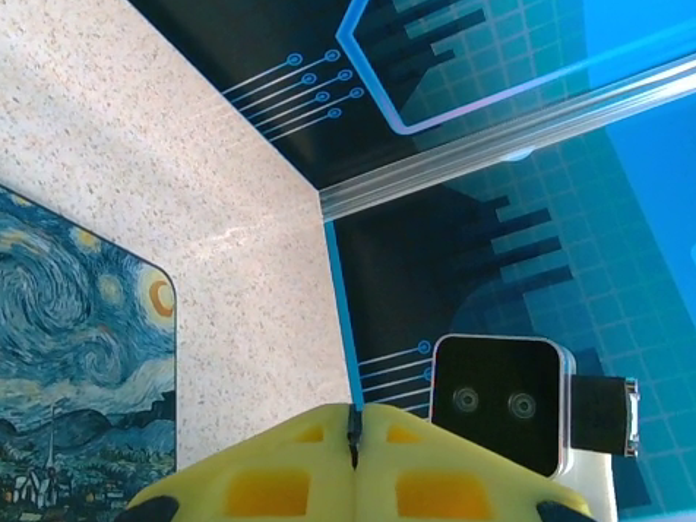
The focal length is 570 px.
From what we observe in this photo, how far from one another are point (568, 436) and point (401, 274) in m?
0.654

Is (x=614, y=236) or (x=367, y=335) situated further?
(x=367, y=335)

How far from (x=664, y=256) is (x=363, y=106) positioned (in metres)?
0.416

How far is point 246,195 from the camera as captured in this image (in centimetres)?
60.8

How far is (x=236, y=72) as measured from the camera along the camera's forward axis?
634 millimetres

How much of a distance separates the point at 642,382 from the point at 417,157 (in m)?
0.417

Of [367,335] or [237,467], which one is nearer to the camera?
[237,467]

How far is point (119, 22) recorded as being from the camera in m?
0.475

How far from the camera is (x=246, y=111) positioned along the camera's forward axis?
0.695 meters

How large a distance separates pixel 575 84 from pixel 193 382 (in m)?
0.622

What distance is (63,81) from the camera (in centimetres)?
38.9

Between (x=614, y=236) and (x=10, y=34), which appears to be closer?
(x=10, y=34)

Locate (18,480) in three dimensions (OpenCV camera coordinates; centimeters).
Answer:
(-11.3, 7.5, 19.7)

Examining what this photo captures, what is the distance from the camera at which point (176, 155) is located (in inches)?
19.73

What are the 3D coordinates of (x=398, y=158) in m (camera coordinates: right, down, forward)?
(0.075, -0.153, 0.841)

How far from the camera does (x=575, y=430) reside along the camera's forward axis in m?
0.173

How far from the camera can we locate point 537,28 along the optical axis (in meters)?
0.647

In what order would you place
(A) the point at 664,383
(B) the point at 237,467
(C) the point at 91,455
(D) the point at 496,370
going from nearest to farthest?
(B) the point at 237,467
(D) the point at 496,370
(C) the point at 91,455
(A) the point at 664,383

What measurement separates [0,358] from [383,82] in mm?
574

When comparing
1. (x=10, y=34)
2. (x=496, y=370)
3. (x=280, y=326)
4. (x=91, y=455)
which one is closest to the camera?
(x=496, y=370)

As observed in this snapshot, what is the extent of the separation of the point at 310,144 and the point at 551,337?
402mm

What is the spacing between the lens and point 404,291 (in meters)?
0.812

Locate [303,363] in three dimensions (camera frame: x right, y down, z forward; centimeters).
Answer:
(-4.8, 10.9, 61.8)
